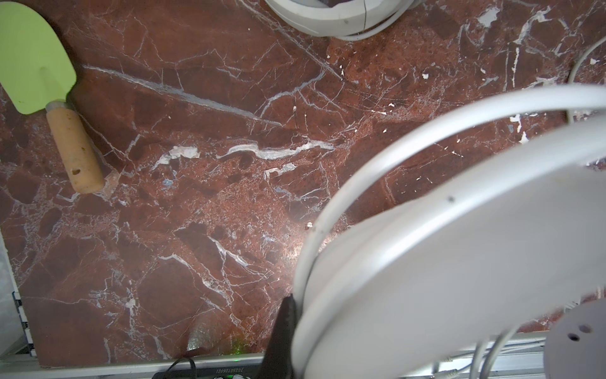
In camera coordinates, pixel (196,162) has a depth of 23.2 centimeters.
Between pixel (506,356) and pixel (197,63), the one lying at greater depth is pixel (506,356).
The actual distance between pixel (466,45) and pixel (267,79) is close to 20.6 centimeters.
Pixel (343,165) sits 23.2 centimeters from the camera.
